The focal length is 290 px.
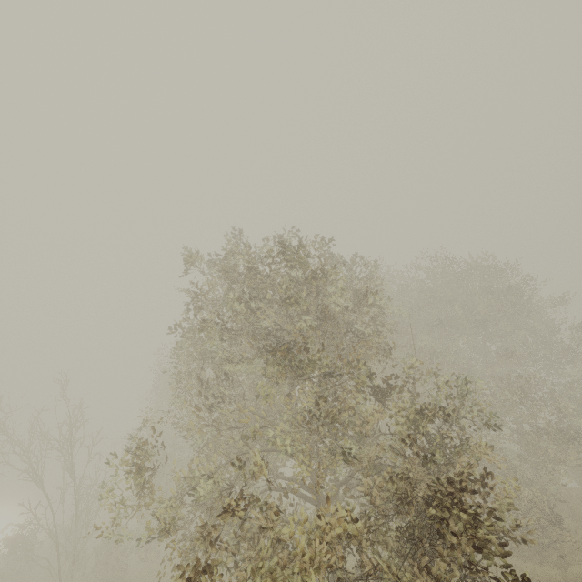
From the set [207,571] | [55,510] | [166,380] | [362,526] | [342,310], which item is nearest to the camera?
[207,571]

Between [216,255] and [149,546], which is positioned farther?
[149,546]

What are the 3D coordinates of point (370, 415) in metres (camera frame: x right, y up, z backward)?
(1.76, -2.74, -6.43)

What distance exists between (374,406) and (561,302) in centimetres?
1989

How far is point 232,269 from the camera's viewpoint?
7586mm

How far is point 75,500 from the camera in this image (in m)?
14.5

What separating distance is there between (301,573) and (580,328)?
21347mm

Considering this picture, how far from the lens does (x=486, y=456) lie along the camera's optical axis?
6133 mm

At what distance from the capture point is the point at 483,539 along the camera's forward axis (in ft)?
13.8

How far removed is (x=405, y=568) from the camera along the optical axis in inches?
219

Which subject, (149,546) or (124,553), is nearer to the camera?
(124,553)

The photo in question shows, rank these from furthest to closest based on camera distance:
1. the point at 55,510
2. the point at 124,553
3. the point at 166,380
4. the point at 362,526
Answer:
the point at 55,510
the point at 166,380
the point at 124,553
the point at 362,526

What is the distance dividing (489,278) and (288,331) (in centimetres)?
1620

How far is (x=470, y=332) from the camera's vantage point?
17438 mm

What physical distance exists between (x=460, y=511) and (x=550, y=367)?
20271 mm

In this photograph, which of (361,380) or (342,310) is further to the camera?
(342,310)

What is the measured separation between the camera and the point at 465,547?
153 inches

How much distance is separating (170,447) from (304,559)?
63.4 feet

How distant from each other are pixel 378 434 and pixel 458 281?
14.6m

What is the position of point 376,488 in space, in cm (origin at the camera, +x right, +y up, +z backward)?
(148, -340, -500)

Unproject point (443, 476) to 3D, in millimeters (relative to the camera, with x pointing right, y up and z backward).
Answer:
(2791, -3408, -5332)

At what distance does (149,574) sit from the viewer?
16.5 meters

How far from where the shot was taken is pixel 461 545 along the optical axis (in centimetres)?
428
